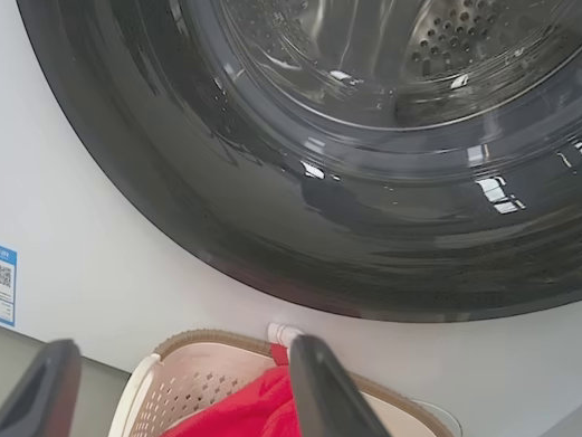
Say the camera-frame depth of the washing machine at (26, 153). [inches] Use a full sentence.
The z-distance from the camera to the washing machine at (26, 153) is 16.1in.

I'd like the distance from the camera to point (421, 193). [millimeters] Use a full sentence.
The z-distance from the camera to point (421, 193) is 393mm.

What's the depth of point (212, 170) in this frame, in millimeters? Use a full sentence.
Point (212, 170) lies at roughly 372mm from the camera.

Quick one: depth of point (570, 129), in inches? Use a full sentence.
Seen from the camera, point (570, 129) lies at a depth of 14.9in.

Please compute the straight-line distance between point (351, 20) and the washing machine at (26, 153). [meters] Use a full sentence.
A straight line from point (351, 20) to the washing machine at (26, 153) would be 0.259m long.

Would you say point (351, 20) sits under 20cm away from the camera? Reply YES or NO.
NO.

